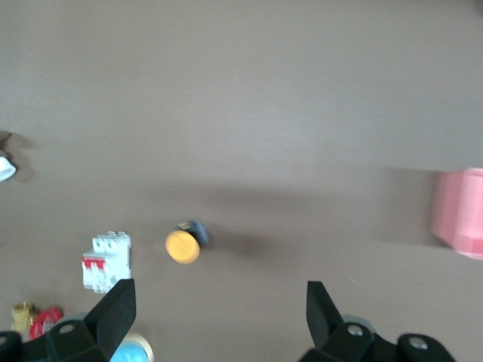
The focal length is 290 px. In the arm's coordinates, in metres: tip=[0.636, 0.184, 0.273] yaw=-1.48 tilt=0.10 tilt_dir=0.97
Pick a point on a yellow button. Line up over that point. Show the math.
Yellow button: pixel (182, 245)
Where the gripper would land: (248, 212)
Gap right in the picture ≈ -0.080 m
Gap up in the picture ≈ -0.030 m
Picture right, in the arm's axes = (cos(yaw), sin(yaw)) = (cos(-1.48), sin(-1.48)) = (0.091, -0.996)
Picture up, in the arm's axes = (-sin(yaw), cos(yaw)) = (0.996, 0.091)
Move = gap right × picture right + gap up × picture up = -0.080 × (0.091, -0.996) + (-0.030) × (0.996, 0.091) = (-0.037, 0.077) m
Goal = tip + move = (0.636, 0.184) + (-0.037, 0.077) = (0.599, 0.261) m
Length of the move = √((-0.037)² + 0.077²) = 0.085 m
Lined up before the move (within 0.02 m)? 0.085 ≥ 0.02, so no
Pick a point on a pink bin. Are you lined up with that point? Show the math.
Pink bin: pixel (458, 203)
Where the gripper would land: (248, 212)
Gap right in the picture ≈ 0.277 m
Gap up in the picture ≈ 0.018 m
Picture right, in the arm's axes = (cos(yaw), sin(yaw)) = (cos(-1.48), sin(-1.48)) = (0.091, -0.996)
Picture up, in the arm's axes = (-sin(yaw), cos(yaw)) = (0.996, 0.091)
Move = gap right × picture right + gap up × picture up = 0.277 × (0.091, -0.996) + 0.018 × (0.996, 0.091) = (0.043, -0.274) m
Goal = tip + move = (0.636, 0.184) + (0.043, -0.274) = (0.679, -0.090) m
Length of the move = √(0.043² + (-0.274)²) = 0.277 m
Lined up (within 0.02 m)? 0.277 ≥ 0.02, so no
